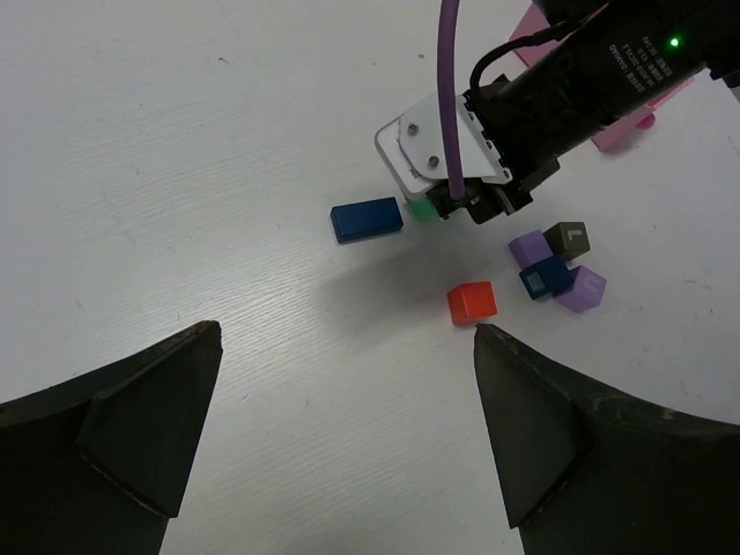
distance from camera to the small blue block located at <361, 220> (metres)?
About 0.40 metres
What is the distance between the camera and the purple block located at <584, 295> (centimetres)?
About 41 centimetres
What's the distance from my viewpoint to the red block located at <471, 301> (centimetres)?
About 38 centimetres
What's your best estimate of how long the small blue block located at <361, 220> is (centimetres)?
About 6 centimetres
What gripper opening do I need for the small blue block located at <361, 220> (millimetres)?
About 31 millimetres
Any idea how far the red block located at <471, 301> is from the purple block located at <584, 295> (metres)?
About 0.11 metres
